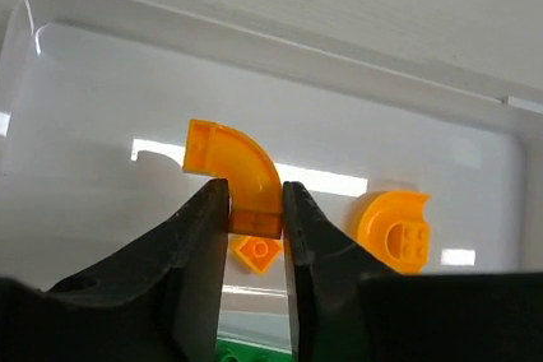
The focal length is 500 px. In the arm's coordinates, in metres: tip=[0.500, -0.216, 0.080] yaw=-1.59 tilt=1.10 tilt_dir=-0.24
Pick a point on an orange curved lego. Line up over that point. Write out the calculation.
Orange curved lego: pixel (394, 228)
Spot straight below the gripper: (262, 191)
Error right in the picture ≈ 0.087 m
Error up in the picture ≈ -0.012 m
Picture right, in the arm's axes = (cos(yaw), sin(yaw)) = (cos(-1.59), sin(-1.59)) = (-0.019, -1.000)
Picture up, in the arm's axes = (-sin(yaw), cos(yaw)) = (1.000, -0.019)
Move = error right × picture right + error up × picture up = 0.087 × (-0.019, -1.000) + (-0.012) × (1.000, -0.019) = (-0.014, -0.087) m
Target = tip + move = (0.500, -0.216) + (-0.014, -0.087) = (0.486, -0.303) m
Length of the move = √((-0.014)² + (-0.087)²) = 0.088 m
Lined up before moving (within 0.02 m)? 0.088 ≥ 0.02, so no
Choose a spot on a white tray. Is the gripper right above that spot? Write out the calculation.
White tray: pixel (538, 188)
Spot straight below the gripper: (262, 191)
Error right in the picture ≈ 0.178 m
Error up in the picture ≈ 0.007 m
Picture right, in the arm's axes = (cos(yaw), sin(yaw)) = (cos(-1.59), sin(-1.59)) = (-0.019, -1.000)
Picture up, in the arm's axes = (-sin(yaw), cos(yaw)) = (1.000, -0.019)
Move = error right × picture right + error up × picture up = 0.178 × (-0.019, -1.000) + 0.007 × (1.000, -0.019) = (0.004, -0.178) m
Target = tip + move = (0.500, -0.216) + (0.004, -0.178) = (0.504, -0.394) m
Length of the move = √(0.004² + (-0.178)²) = 0.178 m
Lined up (within 0.02 m)? 0.178 ≥ 0.02, so no
